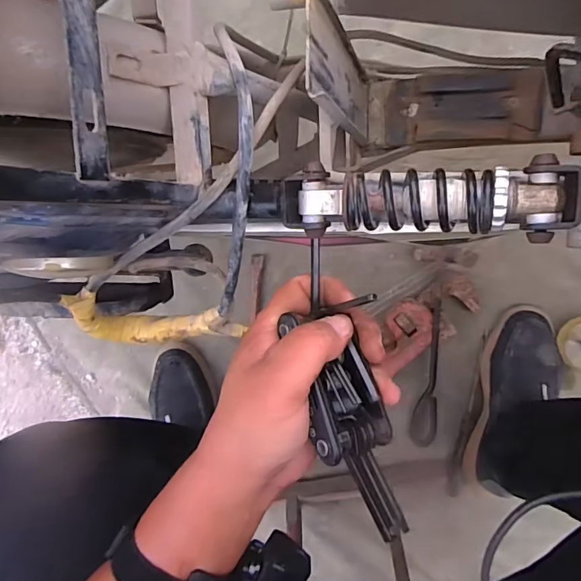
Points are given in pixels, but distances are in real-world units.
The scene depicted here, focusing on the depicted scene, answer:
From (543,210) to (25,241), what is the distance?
0.262 metres

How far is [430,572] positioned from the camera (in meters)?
0.709

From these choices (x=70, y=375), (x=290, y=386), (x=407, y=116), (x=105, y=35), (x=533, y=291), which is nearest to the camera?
(x=290, y=386)

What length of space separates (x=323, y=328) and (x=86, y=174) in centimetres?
14.0

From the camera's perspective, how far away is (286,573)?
11.82 inches

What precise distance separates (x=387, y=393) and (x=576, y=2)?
0.357 metres

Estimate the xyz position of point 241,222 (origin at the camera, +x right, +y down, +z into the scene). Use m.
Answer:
(-0.030, -0.042, 0.289)

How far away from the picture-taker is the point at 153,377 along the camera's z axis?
0.737 metres

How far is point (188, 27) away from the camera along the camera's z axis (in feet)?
0.949

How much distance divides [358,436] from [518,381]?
0.506 metres

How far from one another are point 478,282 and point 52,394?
70.9 cm

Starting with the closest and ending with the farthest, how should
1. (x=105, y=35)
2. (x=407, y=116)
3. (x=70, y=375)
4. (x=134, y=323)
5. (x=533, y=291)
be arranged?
(x=105, y=35)
(x=134, y=323)
(x=407, y=116)
(x=533, y=291)
(x=70, y=375)

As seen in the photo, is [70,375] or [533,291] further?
[70,375]

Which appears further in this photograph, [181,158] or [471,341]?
[471,341]

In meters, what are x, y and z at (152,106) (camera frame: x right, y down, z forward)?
(-0.089, -0.118, 0.306)

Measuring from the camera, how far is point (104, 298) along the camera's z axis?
40.3cm

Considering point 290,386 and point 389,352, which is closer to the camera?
point 290,386

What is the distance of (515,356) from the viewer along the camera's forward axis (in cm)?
67.7

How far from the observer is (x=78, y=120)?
0.214m

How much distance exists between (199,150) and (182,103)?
31 millimetres

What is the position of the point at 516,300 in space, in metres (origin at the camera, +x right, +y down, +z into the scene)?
(0.319, 0.014, 0.670)

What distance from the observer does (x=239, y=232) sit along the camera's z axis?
0.290m

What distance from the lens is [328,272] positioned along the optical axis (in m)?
0.738
